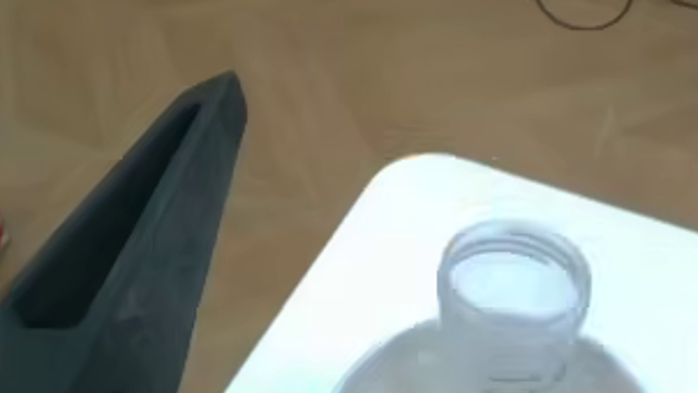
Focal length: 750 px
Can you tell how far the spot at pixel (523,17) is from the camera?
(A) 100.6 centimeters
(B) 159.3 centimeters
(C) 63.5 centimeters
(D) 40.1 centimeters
B
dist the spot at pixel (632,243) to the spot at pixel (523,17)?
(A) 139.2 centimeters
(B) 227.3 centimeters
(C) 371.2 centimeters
A
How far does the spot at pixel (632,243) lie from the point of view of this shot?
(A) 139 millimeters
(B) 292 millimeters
B
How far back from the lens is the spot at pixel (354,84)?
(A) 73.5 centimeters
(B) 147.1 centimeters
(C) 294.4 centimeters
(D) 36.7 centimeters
B
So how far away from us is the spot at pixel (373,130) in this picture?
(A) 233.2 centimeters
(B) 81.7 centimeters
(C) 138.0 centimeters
C
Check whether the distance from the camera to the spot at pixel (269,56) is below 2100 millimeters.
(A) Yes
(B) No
A
